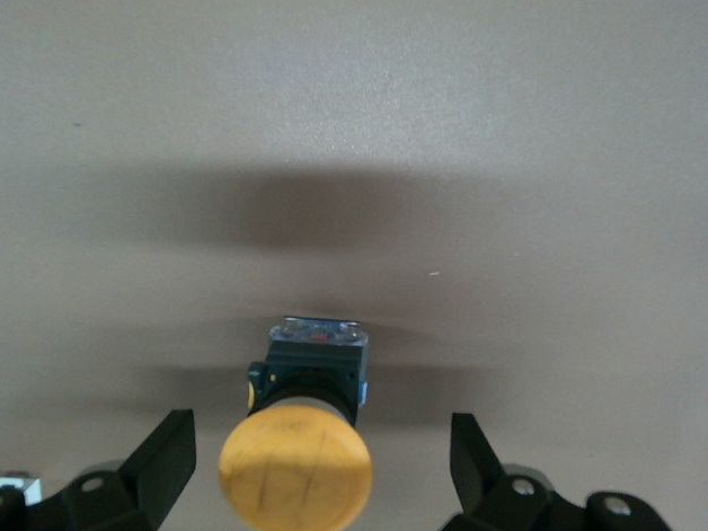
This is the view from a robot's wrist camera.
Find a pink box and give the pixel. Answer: I can't tell, because I don't see any pink box.
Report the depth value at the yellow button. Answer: approx. 4.1 inches
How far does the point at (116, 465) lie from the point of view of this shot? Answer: approx. 7.3 inches
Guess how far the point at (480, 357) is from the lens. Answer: approx. 7.2 inches
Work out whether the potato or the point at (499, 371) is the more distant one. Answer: I don't see any potato in this image.
